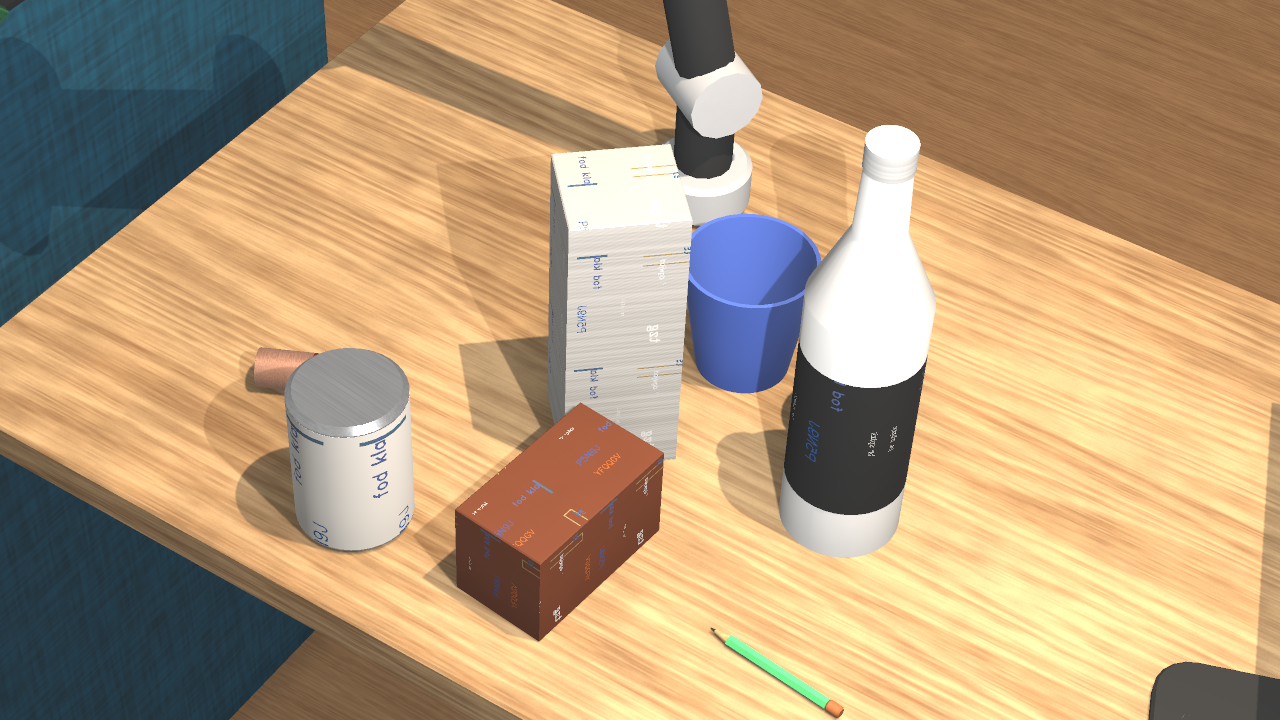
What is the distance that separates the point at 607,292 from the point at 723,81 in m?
0.252

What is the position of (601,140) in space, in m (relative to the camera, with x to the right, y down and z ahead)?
(-0.028, -0.162, 1.740)

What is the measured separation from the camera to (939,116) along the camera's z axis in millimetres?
3195

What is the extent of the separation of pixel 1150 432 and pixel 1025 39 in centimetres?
185.9

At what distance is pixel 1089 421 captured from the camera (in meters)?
1.552

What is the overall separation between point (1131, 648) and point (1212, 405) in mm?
224

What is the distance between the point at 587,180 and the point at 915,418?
0.241 metres

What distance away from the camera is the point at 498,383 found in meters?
1.557

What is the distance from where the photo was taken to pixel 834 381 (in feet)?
4.456

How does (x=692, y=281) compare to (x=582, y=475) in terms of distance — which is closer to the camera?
(x=582, y=475)

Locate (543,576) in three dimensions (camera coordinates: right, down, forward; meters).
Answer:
(-0.056, 0.126, 1.365)

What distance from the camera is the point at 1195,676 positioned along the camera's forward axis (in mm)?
1391

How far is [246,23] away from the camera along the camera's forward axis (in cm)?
194.8

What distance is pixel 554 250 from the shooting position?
4.715 feet

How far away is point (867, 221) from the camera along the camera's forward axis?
1.300 m

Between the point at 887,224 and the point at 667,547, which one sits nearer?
the point at 887,224

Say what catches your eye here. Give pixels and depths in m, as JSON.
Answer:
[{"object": "can", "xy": [350, 448], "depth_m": 1.380}, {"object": "cup", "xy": [748, 276], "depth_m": 1.575}]

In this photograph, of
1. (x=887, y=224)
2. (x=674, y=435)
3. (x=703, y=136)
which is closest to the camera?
(x=887, y=224)
